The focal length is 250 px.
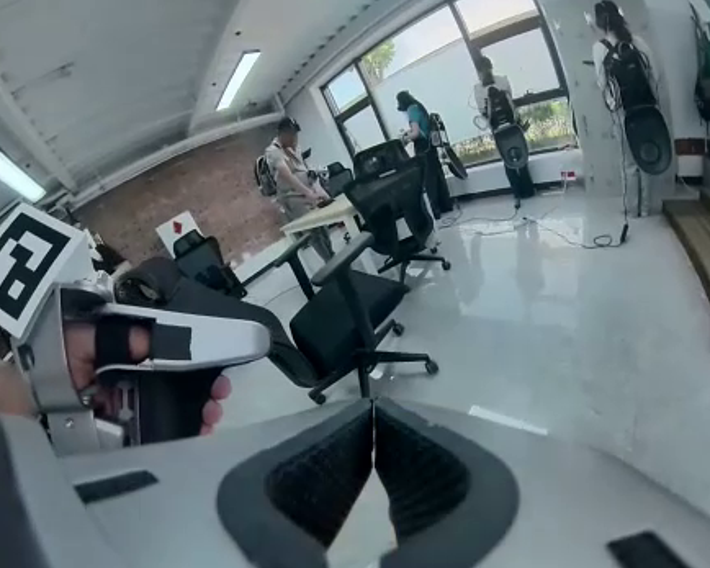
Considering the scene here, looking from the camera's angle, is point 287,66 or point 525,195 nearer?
point 525,195

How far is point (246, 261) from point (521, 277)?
4.106m

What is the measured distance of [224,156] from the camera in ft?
12.299

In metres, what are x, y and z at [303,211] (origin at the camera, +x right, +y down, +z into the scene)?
(-0.510, -0.704, 2.352)

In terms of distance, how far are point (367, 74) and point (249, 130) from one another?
2301 millimetres

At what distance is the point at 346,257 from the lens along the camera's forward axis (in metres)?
0.728

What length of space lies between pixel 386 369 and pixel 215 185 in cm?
409.8

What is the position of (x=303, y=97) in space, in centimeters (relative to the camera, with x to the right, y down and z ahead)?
(-95.7, -327.7, 370.9)

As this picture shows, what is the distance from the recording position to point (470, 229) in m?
2.257

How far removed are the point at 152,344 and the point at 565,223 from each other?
242.1 cm

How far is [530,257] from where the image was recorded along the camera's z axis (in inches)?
58.03

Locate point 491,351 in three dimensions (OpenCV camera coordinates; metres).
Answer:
(0.645, 0.323, 1.051)

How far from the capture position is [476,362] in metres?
1.042

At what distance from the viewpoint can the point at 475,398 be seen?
2.962 ft

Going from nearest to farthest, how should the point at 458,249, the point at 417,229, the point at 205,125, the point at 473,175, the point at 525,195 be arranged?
1. the point at 417,229
2. the point at 458,249
3. the point at 525,195
4. the point at 473,175
5. the point at 205,125

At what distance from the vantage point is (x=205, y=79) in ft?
7.334

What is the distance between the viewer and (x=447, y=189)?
287.9 cm

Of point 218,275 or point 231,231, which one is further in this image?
point 231,231

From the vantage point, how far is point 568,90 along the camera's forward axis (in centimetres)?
170.6

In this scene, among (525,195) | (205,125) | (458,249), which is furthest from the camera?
(205,125)

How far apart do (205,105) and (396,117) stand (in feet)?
9.264

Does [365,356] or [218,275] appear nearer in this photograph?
[365,356]

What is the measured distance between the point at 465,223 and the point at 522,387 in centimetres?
198.9
